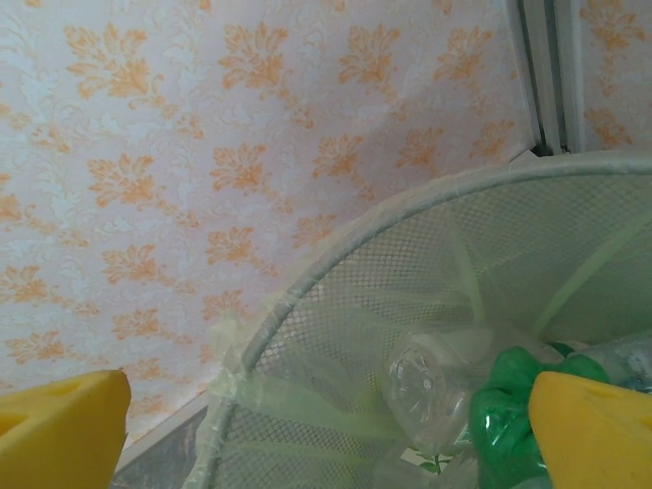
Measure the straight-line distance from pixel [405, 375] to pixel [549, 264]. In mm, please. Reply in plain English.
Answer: The Euclidean distance from pixel [405, 375] to pixel [549, 264] measures 101 mm.
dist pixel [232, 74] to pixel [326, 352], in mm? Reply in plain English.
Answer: Measured point to point, pixel [232, 74] and pixel [326, 352] are 213 mm apart.
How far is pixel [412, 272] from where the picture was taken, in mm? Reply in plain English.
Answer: From the viewpoint of this photo, pixel [412, 272] is 194 mm away.
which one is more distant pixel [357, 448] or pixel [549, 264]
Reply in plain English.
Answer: Seen from the camera, of pixel [357, 448] and pixel [549, 264] the further one is pixel [357, 448].
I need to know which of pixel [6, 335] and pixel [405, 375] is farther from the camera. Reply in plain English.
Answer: Of pixel [6, 335] and pixel [405, 375], the more distant from the viewpoint is pixel [6, 335].
